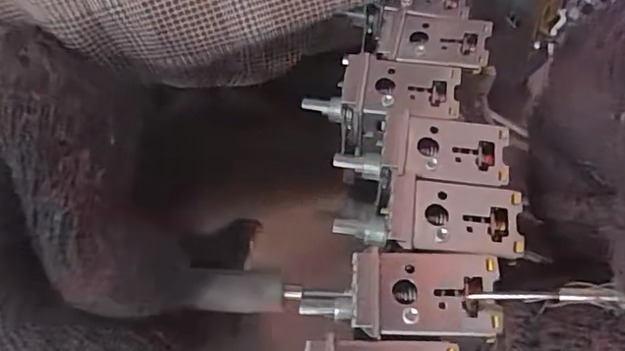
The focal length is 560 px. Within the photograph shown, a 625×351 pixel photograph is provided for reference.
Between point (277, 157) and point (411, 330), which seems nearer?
point (411, 330)

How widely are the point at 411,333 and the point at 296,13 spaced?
4.63 inches

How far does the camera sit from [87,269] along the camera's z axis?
132 mm

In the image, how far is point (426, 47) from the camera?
19.7cm

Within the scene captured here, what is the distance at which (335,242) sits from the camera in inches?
10.96

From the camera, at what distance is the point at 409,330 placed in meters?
0.142

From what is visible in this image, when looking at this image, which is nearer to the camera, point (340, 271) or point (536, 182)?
point (536, 182)

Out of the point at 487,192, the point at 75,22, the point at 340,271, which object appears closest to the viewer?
the point at 487,192

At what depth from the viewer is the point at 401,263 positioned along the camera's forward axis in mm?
151

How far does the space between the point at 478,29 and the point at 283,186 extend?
125 millimetres

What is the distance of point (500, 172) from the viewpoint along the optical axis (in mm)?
168

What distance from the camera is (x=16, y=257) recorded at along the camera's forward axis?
141mm

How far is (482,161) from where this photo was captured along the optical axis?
170mm

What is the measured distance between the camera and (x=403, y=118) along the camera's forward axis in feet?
0.584

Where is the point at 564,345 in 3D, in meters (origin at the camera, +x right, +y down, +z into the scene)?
(0.056, 0.038, 0.124)

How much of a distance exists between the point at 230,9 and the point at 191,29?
0.015m

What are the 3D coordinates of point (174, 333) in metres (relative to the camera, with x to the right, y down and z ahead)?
(-0.034, 0.039, 0.139)

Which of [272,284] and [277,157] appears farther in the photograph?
[277,157]

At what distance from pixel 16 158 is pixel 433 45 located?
0.447 feet

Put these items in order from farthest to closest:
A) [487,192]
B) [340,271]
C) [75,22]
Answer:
[340,271] > [75,22] > [487,192]

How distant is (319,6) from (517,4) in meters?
0.100

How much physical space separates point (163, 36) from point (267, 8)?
0.037m

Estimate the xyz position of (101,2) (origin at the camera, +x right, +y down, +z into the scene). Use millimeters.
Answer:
(-68, -56, 183)
